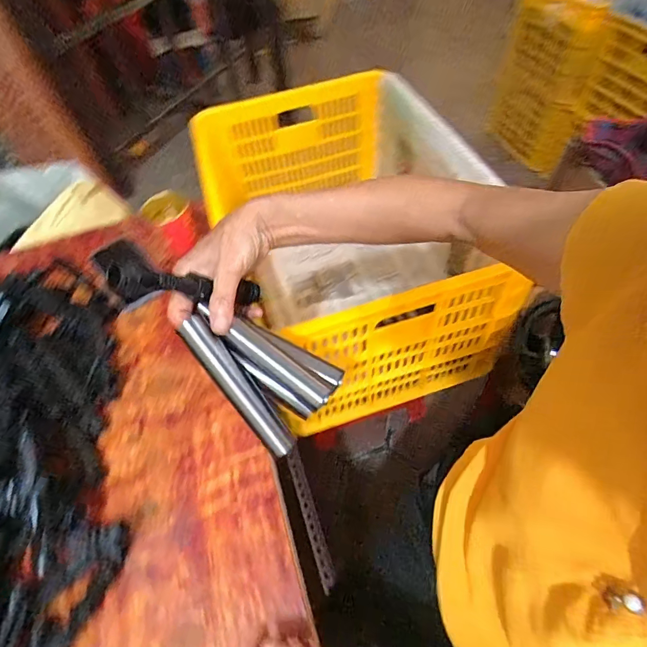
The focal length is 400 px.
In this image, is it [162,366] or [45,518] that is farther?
[162,366]

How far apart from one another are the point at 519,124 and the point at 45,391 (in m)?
2.061

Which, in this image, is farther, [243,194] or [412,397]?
[243,194]

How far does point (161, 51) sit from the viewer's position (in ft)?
7.199

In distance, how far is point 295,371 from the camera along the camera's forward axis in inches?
13.56

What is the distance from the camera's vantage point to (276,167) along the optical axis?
36.99 inches

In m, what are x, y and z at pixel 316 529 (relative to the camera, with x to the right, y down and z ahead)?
(-0.017, 0.479, 0.931)

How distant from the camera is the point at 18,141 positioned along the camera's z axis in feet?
4.415

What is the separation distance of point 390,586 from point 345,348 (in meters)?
0.741

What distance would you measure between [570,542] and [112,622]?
42.6 cm

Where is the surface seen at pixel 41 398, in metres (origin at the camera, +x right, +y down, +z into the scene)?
(-0.351, 0.093, 0.499)

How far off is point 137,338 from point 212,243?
312 millimetres

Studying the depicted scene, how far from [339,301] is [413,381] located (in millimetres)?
218

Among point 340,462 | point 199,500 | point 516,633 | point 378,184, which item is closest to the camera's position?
point 516,633

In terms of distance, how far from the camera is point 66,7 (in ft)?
6.643

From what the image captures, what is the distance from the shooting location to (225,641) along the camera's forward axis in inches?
14.99

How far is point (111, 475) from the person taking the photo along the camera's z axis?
0.480 metres

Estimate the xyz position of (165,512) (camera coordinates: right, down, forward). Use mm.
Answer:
(-181, 215, 457)

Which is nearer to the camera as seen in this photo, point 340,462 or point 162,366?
point 162,366

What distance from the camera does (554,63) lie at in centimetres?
153.3

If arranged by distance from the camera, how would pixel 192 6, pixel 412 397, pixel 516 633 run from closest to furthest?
pixel 516 633 < pixel 412 397 < pixel 192 6

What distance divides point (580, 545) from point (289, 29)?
261.3 centimetres

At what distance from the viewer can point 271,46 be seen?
7.454ft
